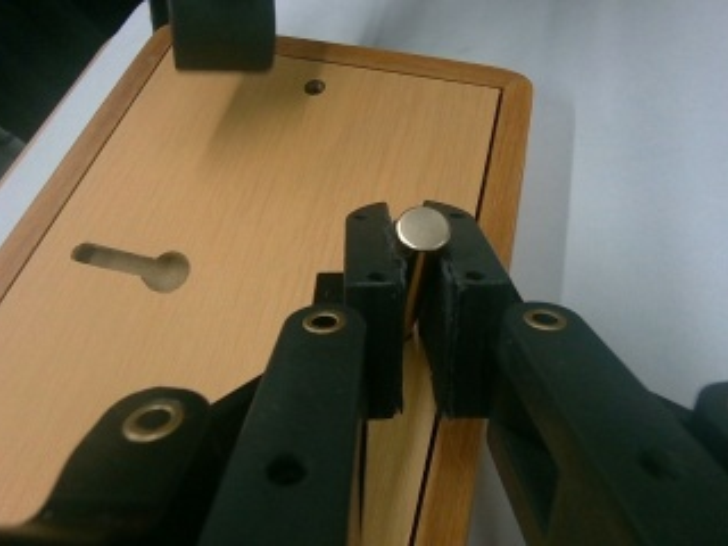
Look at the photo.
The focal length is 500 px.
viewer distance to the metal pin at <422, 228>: 9.5 centimetres
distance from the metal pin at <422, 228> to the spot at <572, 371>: 4.0 centimetres
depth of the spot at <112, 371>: 10.6 centimetres
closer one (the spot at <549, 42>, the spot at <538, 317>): the spot at <538, 317>
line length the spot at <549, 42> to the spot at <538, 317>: 14.0 centimetres
